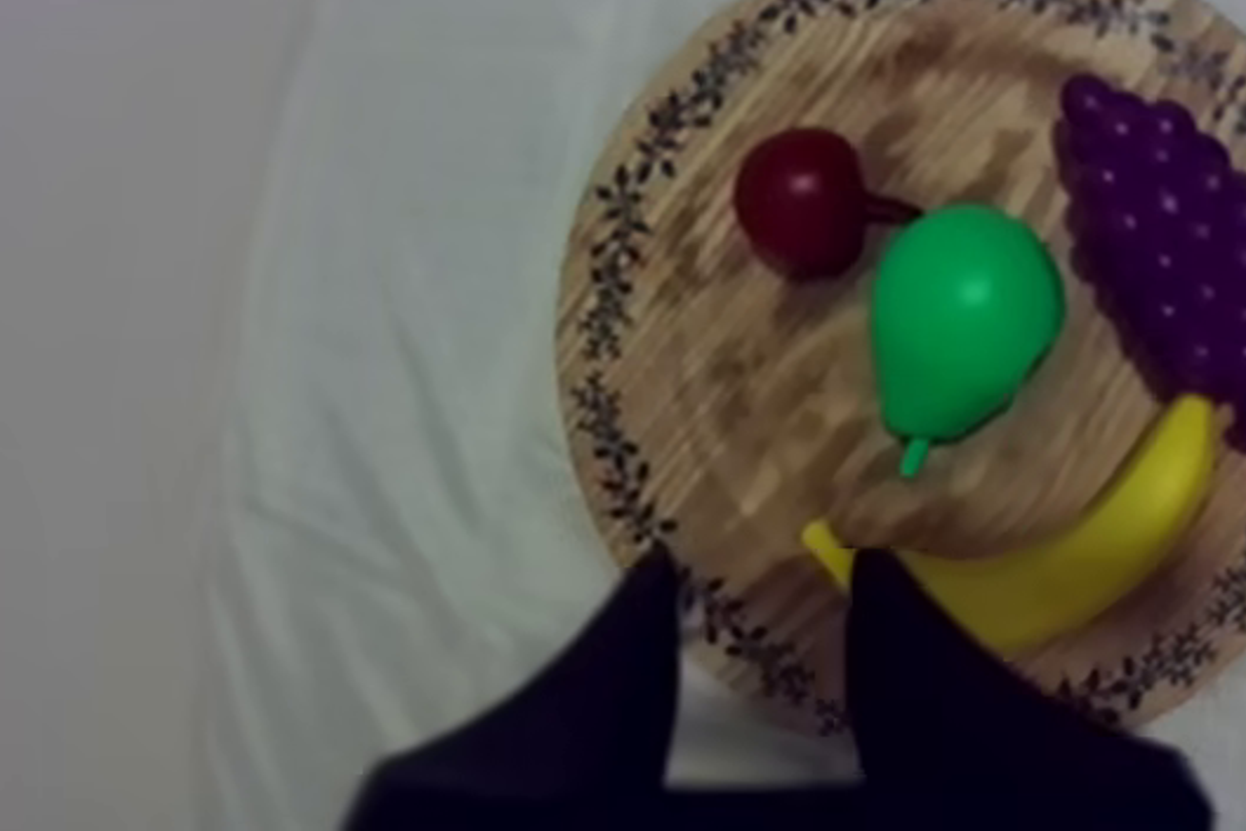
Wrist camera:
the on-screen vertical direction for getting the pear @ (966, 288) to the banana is down
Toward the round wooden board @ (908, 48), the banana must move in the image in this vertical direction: up.
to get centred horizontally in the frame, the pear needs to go left.
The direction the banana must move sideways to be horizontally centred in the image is left.
